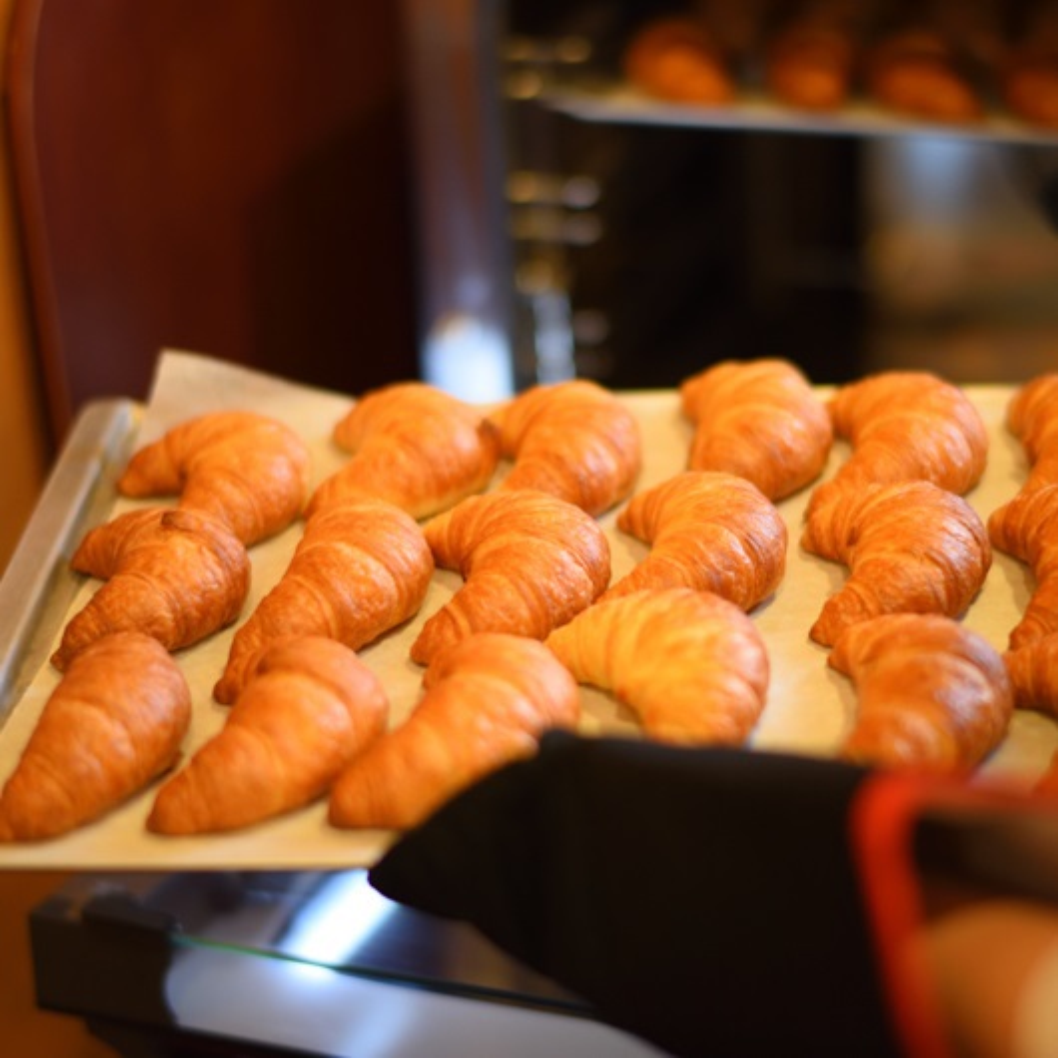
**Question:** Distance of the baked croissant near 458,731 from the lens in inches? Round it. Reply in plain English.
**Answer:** The depth of the baked croissant near 458,731 is 45 inches.

